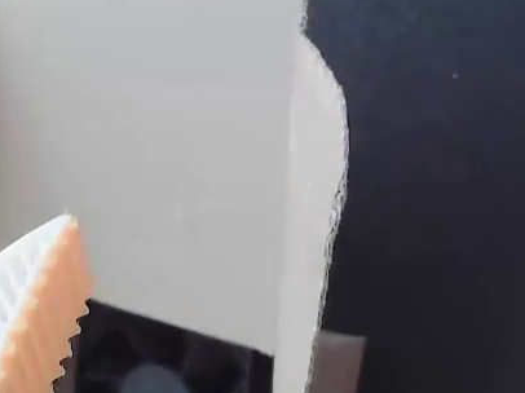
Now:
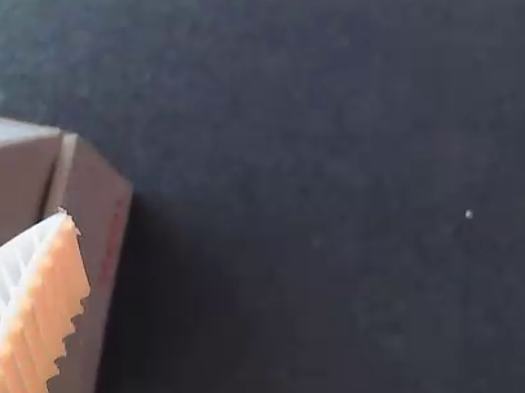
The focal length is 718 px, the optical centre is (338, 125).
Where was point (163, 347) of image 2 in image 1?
out of view
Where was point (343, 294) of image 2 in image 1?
out of view
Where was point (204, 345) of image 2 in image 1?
out of view
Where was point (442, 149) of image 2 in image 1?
out of view
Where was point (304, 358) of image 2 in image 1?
out of view
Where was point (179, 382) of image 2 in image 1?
out of view
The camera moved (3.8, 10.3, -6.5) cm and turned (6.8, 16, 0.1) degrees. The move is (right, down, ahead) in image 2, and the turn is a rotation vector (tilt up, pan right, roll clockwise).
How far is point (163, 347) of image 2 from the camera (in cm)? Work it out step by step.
Match in image 1: out of view, so can't triangulate
Depth by eye ≈ 32.5 cm
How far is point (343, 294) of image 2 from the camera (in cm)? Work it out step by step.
Match in image 1: out of view, so can't triangulate
Depth by eye ≈ 33.4 cm
